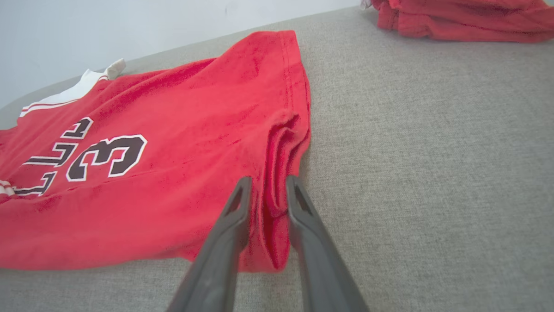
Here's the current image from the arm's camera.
Between the surface at (171, 275) and the surface at (449, 19), the greater distance from the camera belongs to the surface at (449, 19).
Between the surface at (258, 306) and the surface at (162, 32), the greater distance from the camera belongs to the surface at (162, 32).
Between the surface at (46, 246) and the surface at (388, 308), the greater distance from the camera belongs to the surface at (46, 246).
The surface at (301, 132) lies at roughly 16.9 centimeters from the camera.
The distance of the surface at (449, 19) from the surface at (46, 246) is about 38.4 centimeters.
